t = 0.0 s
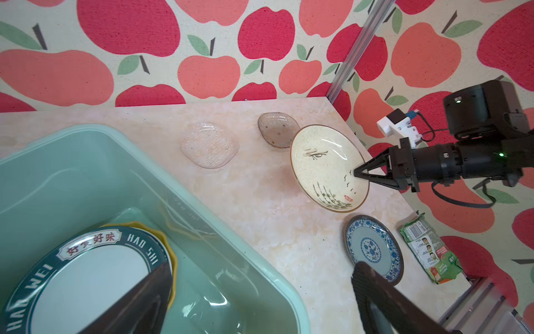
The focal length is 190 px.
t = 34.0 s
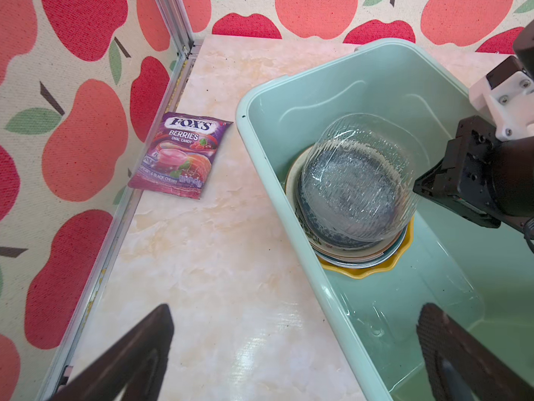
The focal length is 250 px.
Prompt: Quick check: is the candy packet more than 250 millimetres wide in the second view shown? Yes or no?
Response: No

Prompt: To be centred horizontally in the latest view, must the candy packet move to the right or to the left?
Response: Right

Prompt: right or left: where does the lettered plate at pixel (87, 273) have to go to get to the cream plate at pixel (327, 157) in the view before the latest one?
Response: Right

